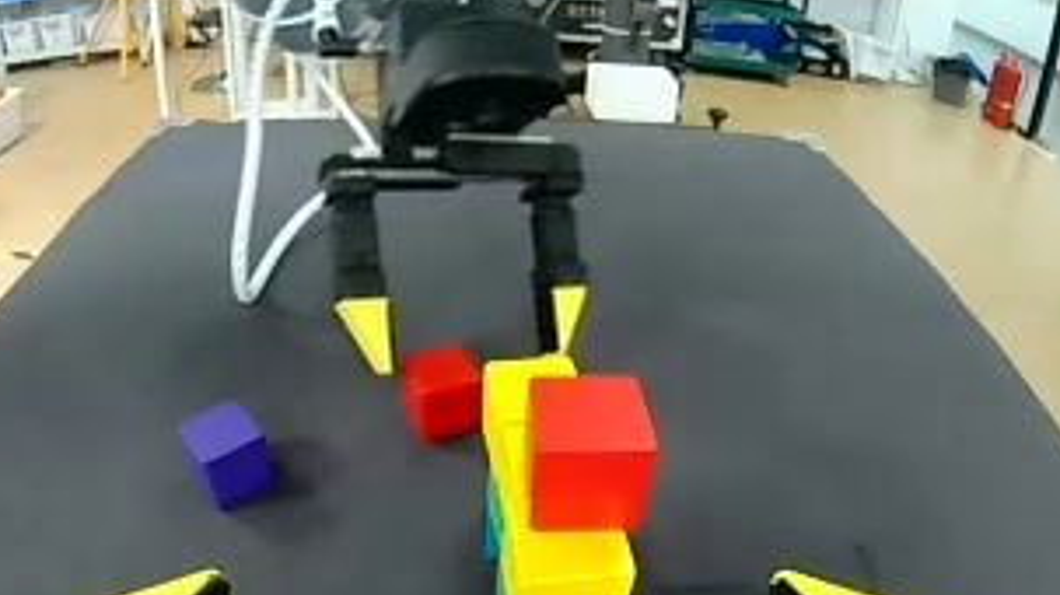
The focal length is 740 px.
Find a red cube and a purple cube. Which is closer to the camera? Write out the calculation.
Red cube: pixel (592, 446), depth ≈ 17.9 cm
Purple cube: pixel (229, 446), depth ≈ 28.9 cm
Comparison: 17.9 < 28.9
Closer to the camera: red cube
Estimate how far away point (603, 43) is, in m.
2.601
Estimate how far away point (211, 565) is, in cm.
27.2
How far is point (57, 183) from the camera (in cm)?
230.4
